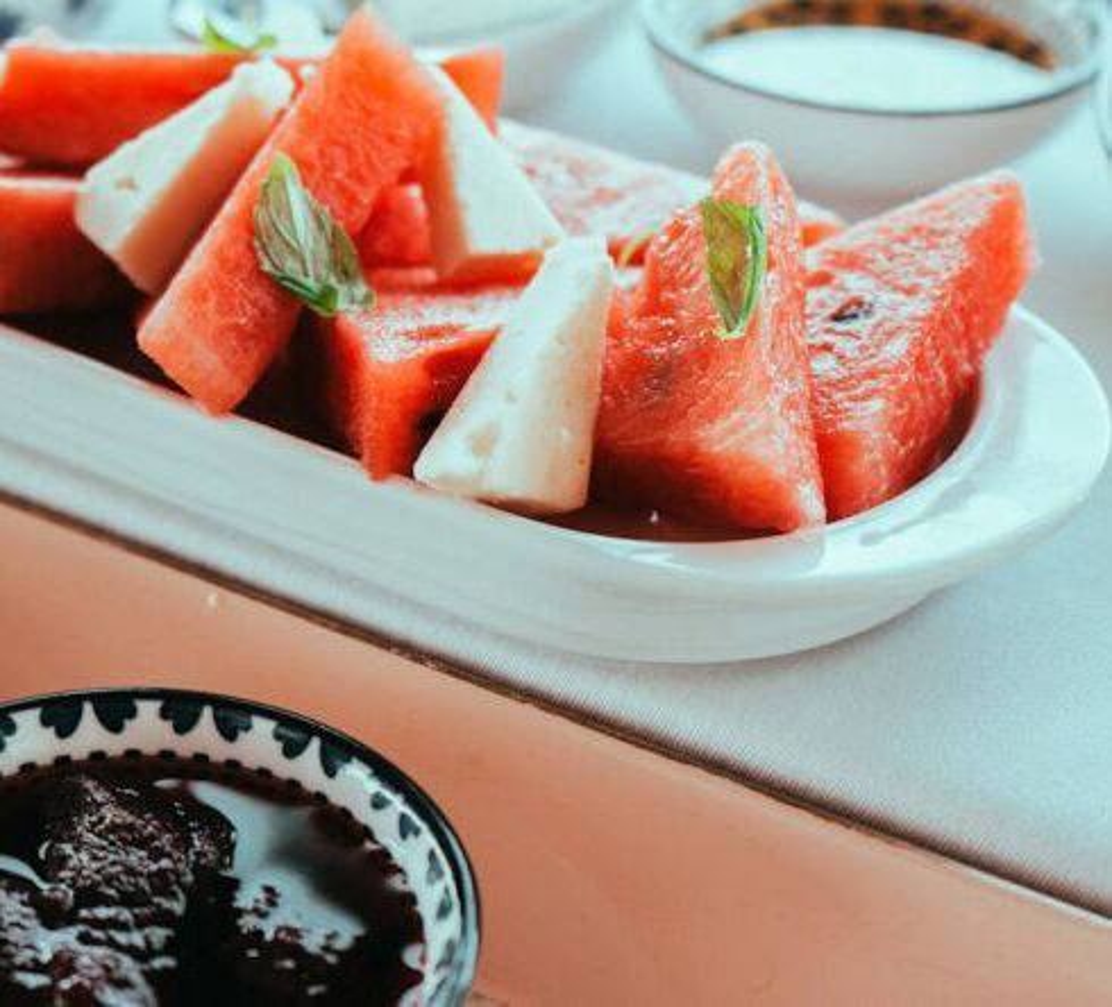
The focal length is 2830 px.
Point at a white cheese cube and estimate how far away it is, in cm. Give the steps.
Position in the image: (178, 175)
Edges: (105, 252), (280, 69)
Size in the image = √((280 - 105)² + (252 - 69)²) = 253 px
True size ≈ 6.0 cm
Depth = focal length · true size / size in the image = 2830 · 6.0 / 253 = 67.1 cm
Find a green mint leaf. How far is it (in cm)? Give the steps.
Position in the image: (307, 246)
Edges: (266, 178), (346, 309)
Size in the image = √((346 - 266)² + (309 - 178)²) = 153 px
True size ≈ 3.5 cm
Depth = focal length · true size / size in the image = 2830 · 3.5 / 153 = 64.7 cm
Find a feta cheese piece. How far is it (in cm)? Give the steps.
Position in the image: (532, 393)
Edges: (489, 500), (597, 239)
Size in the image = √((597 - 489)² + (500 - 239)²) = 282 px
True size ≈ 6.1 cm
Depth = focal length · true size / size in the image = 2830 · 6.1 / 282 = 61.2 cm
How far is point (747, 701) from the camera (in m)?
0.63
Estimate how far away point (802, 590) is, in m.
0.60
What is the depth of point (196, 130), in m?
0.67
